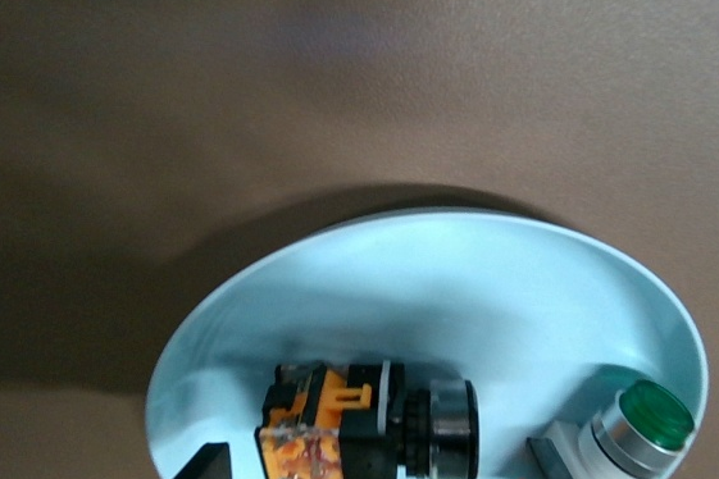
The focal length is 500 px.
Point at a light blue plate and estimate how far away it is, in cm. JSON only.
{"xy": [515, 305], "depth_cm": 15.8}
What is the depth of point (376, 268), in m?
0.15
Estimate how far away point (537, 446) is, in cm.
14.2
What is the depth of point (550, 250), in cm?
14.4
